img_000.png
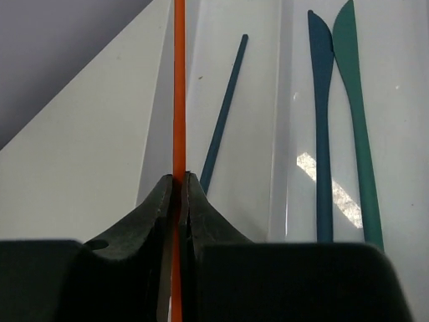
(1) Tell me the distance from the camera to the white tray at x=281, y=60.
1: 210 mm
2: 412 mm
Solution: 1
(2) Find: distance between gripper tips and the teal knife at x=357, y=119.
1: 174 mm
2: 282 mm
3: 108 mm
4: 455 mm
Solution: 3
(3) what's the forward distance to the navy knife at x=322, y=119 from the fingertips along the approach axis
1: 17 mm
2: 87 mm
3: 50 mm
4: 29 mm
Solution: 3
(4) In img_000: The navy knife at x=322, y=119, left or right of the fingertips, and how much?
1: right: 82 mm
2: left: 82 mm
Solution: 1
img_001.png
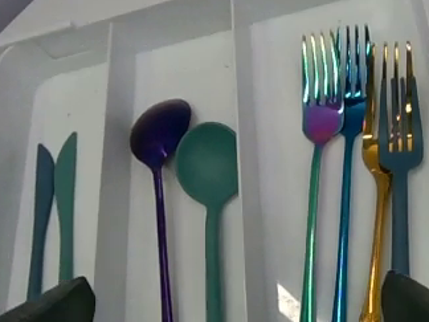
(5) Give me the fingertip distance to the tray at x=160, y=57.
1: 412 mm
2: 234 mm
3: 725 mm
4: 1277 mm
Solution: 2
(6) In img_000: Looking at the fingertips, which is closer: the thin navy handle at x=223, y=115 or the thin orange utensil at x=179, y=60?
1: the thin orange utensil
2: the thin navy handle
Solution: 1
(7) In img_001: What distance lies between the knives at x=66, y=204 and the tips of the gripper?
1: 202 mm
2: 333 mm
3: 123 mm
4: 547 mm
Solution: 1
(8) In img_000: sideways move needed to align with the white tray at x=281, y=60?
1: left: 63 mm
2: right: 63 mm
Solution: 2
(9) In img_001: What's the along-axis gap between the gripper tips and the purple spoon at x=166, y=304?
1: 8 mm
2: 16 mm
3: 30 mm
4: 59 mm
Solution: 4
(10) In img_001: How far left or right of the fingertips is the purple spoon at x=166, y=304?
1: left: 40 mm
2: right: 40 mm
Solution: 1
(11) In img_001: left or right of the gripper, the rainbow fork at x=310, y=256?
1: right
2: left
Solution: 1
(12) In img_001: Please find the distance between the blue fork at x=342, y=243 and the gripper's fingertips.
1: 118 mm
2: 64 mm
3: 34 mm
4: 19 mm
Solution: 1
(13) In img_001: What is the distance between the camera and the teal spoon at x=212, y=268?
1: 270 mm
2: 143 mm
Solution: 1
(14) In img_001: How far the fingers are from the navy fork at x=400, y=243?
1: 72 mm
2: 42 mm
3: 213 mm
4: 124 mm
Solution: 4
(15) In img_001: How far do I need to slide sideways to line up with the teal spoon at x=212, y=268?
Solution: left: 17 mm
